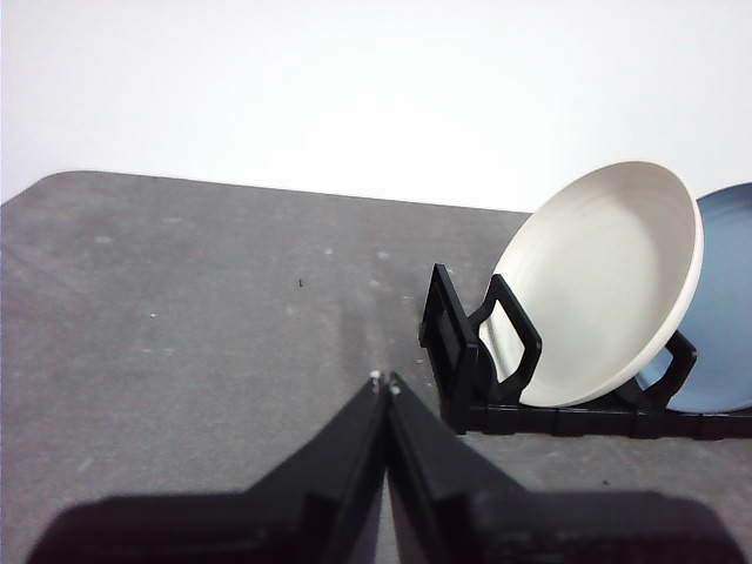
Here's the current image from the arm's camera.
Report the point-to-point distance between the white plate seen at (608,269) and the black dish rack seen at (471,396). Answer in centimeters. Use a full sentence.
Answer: The distance from the white plate seen at (608,269) to the black dish rack seen at (471,396) is 14.6 cm.
